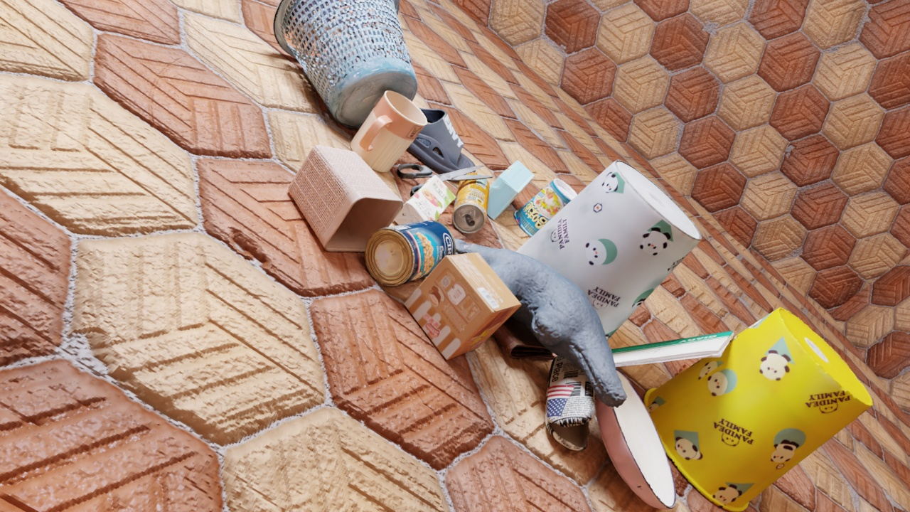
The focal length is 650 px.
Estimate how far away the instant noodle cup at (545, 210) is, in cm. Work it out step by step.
Edges: (520, 227), (568, 184)
Physical span ≈ 13.0 cm
Span in the image = √((568 - 520)² + (227 - 184)²) = 64 px
Depth = focal length · physical span / span in the image = 650 · 13.0 / 64 = 132.0 cm
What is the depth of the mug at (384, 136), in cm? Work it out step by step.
Edges: (411, 100), (366, 163)
Physical span ≈ 12.3 cm
Span in the image = √((411 - 366)² + (163 - 100)²) = 77 px
Depth = focal length · physical span / span in the image = 650 · 12.3 / 77 = 103.8 cm
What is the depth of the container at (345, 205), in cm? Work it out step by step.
Edges: (312, 148), (390, 224)
Physical span ≈ 13.8 cm
Span in the image = √((390 - 312)² + (224 - 148)²) = 109 px
Depth = focal length · physical span / span in the image = 650 · 13.8 / 109 = 82.3 cm
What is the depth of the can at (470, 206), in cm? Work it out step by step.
Edges: (472, 179), (467, 233)
Physical span ≈ 9.5 cm
Span in the image = √((472 - 467)² + (233 - 179)²) = 54 px
Depth = focal length · physical span / span in the image = 650 · 9.5 / 54 = 114.4 cm
